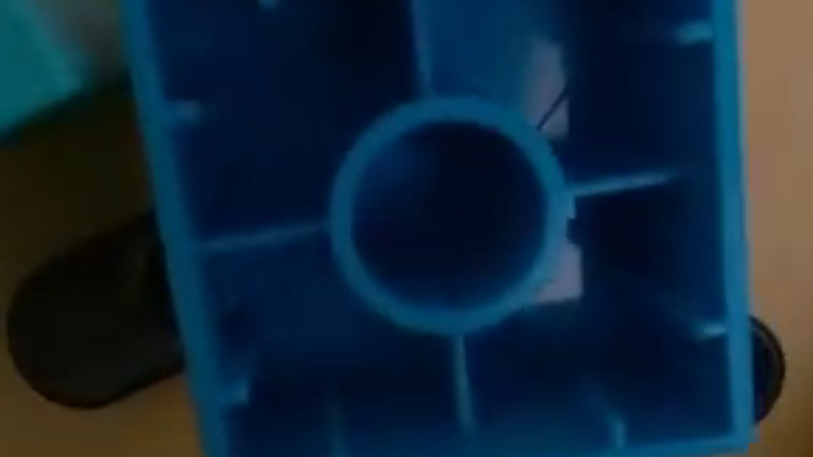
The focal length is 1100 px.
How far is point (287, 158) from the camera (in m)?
0.067
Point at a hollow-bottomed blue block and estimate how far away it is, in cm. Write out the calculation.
Position in the image: (444, 135)
Endpoints: (166, 246), (742, 158)
Size in pixels = √((742 - 166)² + (246 - 158)²) = 583 px
Real size ≈ 3.2 cm
Distance = focal length × real size / size in pixels = 1100 × 3.2 / 583 = 6.0 cm
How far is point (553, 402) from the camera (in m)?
0.069
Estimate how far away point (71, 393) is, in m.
0.085
